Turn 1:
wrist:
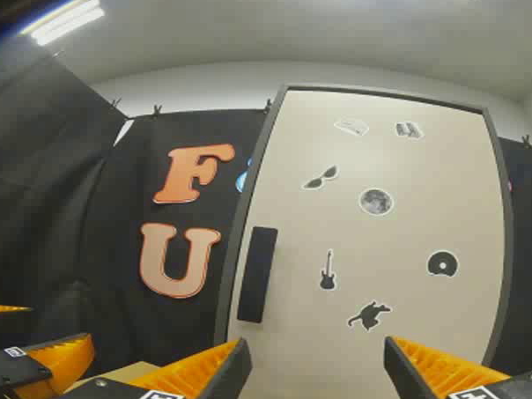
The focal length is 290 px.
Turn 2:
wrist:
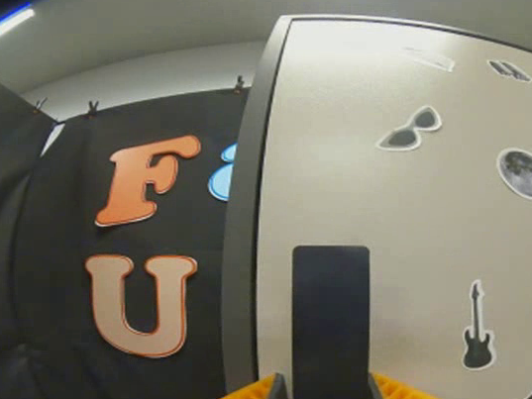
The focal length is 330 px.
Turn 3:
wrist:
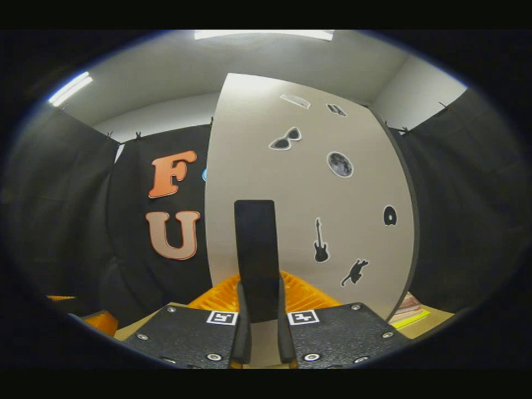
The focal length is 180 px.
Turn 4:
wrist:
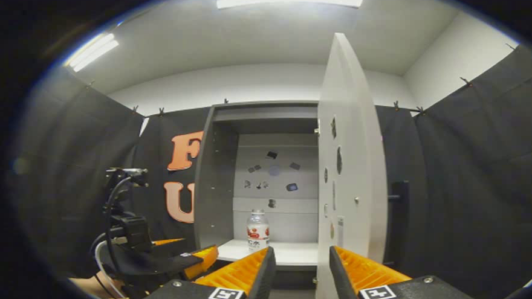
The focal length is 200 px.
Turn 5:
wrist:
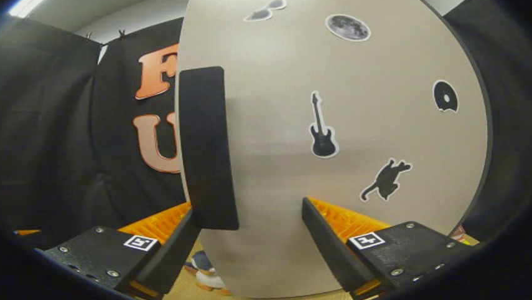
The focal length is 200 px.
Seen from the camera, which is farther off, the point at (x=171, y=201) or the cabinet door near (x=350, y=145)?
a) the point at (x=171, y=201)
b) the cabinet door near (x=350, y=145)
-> a)
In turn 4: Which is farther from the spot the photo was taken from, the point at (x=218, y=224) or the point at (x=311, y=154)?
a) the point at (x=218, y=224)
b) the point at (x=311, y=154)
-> b)
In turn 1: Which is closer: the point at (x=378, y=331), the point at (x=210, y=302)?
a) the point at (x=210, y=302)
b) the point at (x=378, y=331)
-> b)
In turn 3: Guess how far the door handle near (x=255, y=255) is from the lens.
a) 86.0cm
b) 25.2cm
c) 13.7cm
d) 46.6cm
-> c)
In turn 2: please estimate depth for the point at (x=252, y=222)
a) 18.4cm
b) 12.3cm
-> a)
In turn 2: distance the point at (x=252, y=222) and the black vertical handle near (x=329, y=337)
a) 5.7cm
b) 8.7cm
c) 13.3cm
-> b)
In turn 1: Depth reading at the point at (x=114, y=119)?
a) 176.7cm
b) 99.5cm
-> b)
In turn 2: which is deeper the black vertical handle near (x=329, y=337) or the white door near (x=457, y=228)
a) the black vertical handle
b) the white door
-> b)
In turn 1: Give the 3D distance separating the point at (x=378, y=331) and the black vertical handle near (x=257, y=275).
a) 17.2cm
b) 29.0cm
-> a)
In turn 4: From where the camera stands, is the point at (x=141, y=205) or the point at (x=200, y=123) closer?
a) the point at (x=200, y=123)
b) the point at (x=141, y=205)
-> b)
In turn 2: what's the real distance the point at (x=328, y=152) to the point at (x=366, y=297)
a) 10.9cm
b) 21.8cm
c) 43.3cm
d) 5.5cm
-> a)
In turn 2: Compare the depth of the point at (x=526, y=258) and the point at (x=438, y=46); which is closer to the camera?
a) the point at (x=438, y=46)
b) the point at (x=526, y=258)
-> b)
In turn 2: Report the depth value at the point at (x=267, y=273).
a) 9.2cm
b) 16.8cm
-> b)
